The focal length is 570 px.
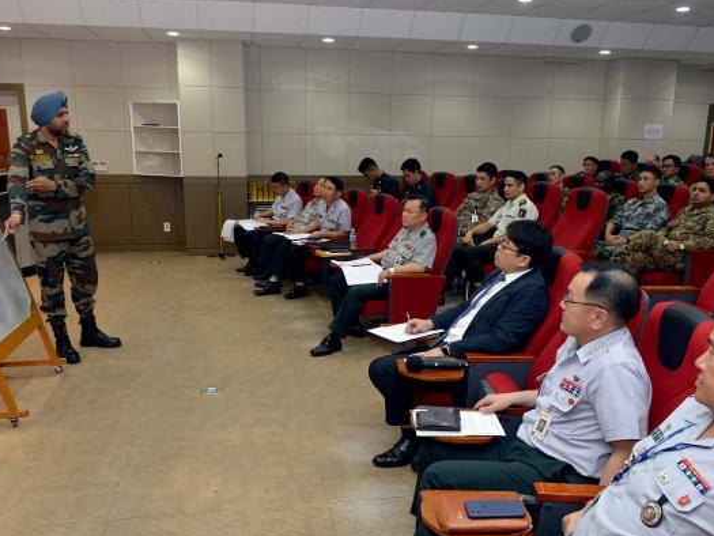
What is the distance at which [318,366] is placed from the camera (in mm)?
3791

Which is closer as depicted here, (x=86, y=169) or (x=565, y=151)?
(x=86, y=169)

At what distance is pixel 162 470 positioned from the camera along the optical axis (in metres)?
2.59

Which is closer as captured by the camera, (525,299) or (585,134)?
(525,299)

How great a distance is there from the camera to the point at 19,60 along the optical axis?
7.01m

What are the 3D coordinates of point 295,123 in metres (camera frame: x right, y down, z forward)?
(-0.84, -1.98, 7.85)

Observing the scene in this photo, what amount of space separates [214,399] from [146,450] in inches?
23.7

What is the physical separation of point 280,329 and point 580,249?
7.90ft

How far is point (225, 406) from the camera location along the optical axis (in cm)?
323

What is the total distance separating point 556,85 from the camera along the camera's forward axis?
8.44m

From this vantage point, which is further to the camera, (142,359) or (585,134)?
(585,134)

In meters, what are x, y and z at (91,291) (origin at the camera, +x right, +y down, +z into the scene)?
(-1.83, 0.16, 3.95)

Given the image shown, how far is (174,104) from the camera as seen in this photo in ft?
24.1

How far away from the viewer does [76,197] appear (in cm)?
371

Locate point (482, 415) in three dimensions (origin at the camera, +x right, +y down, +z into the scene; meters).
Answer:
(0.43, 0.51, 1.97)

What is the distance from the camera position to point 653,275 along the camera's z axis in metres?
4.18

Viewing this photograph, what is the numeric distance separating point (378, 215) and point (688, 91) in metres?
6.51

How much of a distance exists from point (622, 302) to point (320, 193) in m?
4.30

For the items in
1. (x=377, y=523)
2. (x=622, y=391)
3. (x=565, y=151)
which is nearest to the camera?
(x=622, y=391)

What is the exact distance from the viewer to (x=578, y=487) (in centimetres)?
154

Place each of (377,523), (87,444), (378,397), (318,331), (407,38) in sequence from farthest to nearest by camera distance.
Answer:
1. (407,38)
2. (318,331)
3. (378,397)
4. (87,444)
5. (377,523)

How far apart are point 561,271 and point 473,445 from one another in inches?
36.0

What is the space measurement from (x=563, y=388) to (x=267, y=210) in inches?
225
